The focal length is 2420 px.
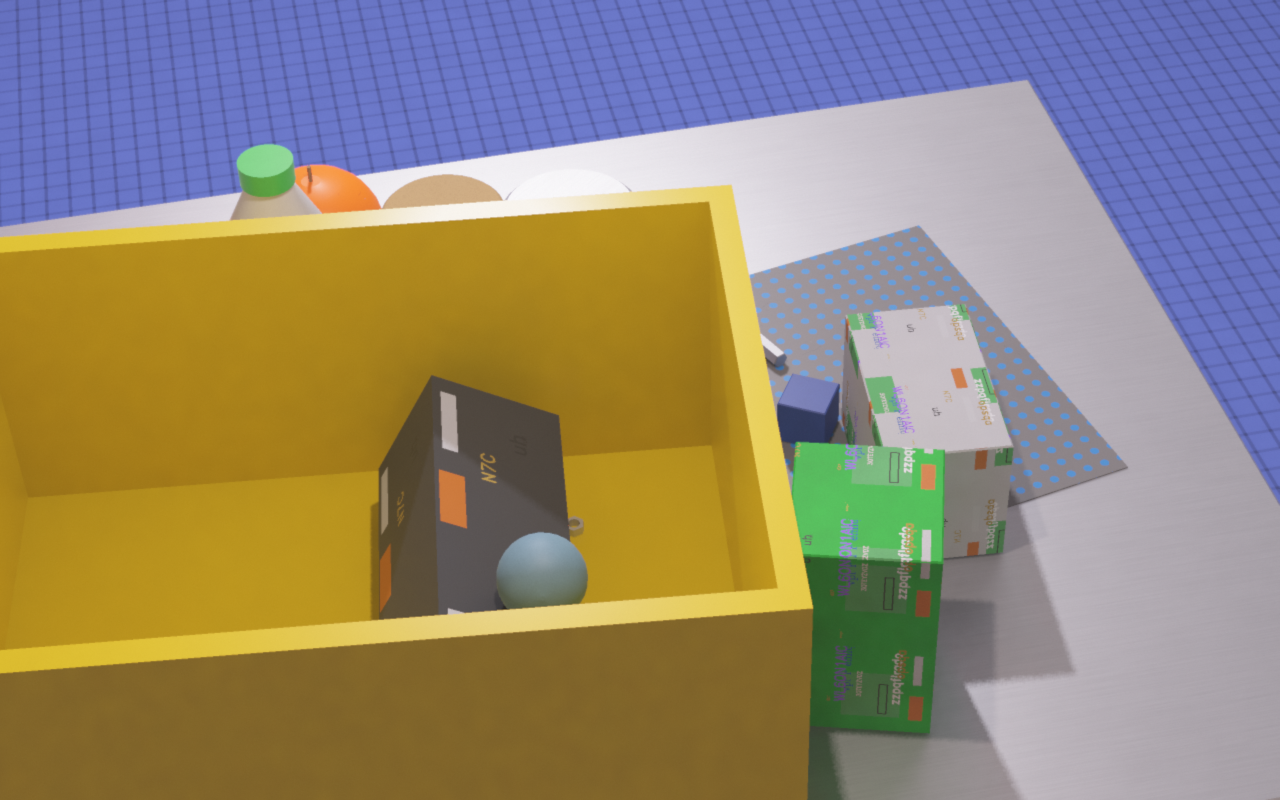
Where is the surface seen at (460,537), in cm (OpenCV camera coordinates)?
(-8.6, 6.6, 115.8)

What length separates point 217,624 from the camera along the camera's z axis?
1244 millimetres

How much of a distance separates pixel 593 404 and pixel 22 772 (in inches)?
15.55

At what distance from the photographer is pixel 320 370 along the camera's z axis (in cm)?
127.8

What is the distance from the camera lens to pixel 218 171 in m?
2.751

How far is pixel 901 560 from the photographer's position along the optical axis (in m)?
1.105

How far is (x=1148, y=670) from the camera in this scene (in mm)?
1209

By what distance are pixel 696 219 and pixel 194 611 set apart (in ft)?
1.077

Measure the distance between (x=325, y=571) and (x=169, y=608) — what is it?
0.082 m

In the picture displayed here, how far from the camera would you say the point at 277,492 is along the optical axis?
1.317 metres

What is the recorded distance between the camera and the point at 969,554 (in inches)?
49.97

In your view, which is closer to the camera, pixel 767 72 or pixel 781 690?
pixel 781 690

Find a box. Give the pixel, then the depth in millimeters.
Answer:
[933,406], 1245 millimeters

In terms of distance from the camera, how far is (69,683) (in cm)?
100.4

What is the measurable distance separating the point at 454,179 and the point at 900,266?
297mm

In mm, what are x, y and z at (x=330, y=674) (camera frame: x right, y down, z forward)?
(-129, 115, 1013)

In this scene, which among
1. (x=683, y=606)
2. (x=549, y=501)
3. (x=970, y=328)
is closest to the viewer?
(x=683, y=606)

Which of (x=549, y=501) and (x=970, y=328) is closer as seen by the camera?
(x=549, y=501)

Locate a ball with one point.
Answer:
(541, 573)
